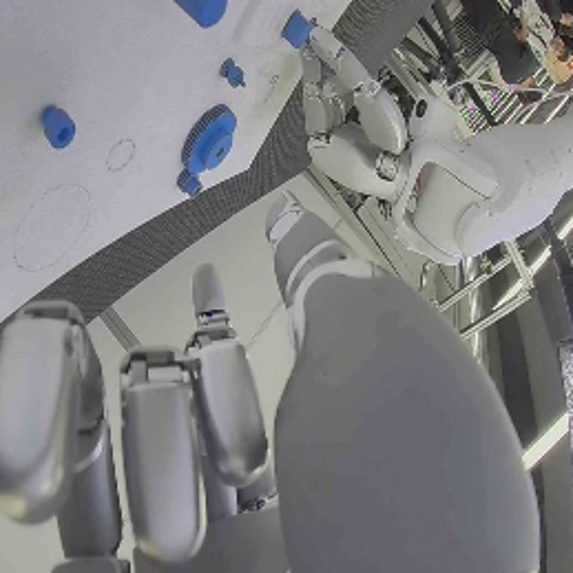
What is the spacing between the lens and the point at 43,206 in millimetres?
149

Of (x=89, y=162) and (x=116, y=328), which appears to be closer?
(x=89, y=162)

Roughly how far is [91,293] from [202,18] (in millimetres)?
260

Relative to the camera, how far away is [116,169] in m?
0.193

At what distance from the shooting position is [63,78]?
109mm

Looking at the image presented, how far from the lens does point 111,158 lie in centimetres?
18.1

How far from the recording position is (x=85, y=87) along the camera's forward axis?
0.124 meters

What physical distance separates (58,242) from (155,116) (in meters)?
0.103

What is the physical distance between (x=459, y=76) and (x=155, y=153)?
2.584 ft

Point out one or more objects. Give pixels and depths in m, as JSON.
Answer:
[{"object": "gear", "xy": [206, 144], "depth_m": 0.255}]

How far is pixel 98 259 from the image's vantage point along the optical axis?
25.2cm

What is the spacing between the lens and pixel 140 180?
9.07 inches

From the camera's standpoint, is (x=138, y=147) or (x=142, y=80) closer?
(x=142, y=80)

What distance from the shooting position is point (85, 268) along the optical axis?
240 millimetres

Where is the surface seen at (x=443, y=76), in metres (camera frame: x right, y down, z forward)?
(0.416, -0.463, 0.675)

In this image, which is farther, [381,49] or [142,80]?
[381,49]

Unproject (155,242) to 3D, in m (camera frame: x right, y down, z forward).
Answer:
(-0.160, -0.046, 0.348)

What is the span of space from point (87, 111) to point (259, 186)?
458 millimetres
